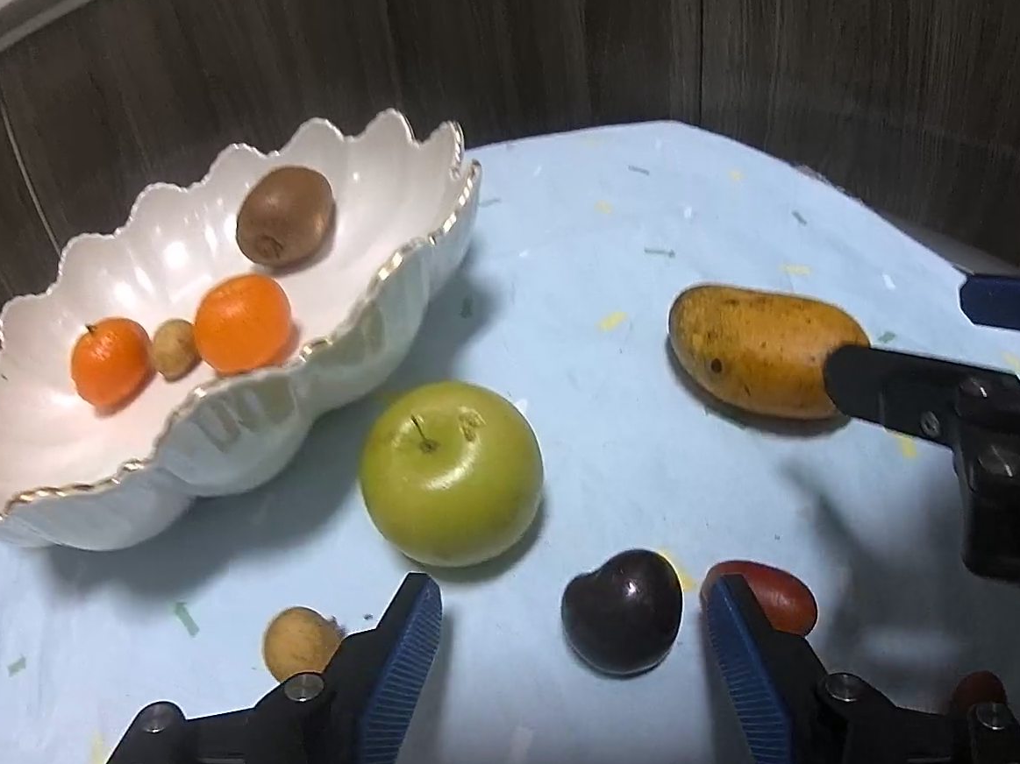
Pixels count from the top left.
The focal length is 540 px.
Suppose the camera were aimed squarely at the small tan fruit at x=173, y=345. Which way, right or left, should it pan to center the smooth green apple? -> Right
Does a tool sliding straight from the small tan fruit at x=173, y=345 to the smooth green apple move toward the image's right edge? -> Yes
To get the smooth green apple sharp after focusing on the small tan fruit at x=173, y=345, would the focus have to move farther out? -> No
